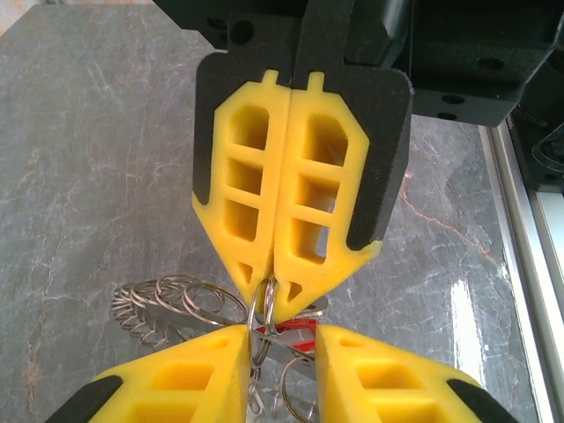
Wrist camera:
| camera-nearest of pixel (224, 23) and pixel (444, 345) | pixel (224, 23) |
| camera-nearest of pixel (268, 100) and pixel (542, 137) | pixel (268, 100) |
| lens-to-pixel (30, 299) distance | 298 millimetres |
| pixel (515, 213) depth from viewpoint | 305 millimetres |
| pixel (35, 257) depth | 321 millimetres |
